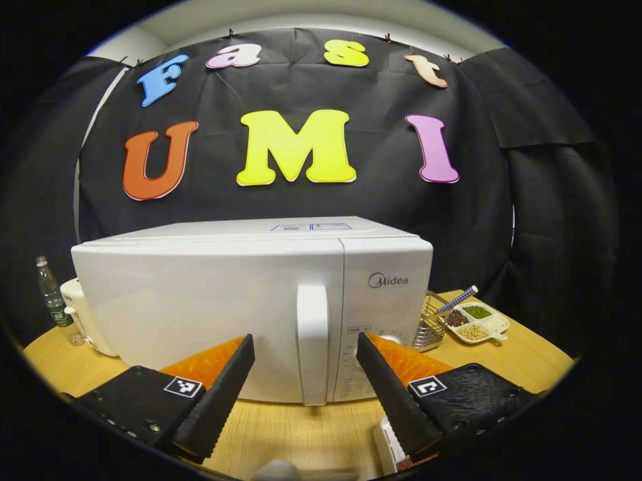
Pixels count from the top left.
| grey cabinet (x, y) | not in the image |
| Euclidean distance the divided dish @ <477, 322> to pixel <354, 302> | 36.2 centimeters |
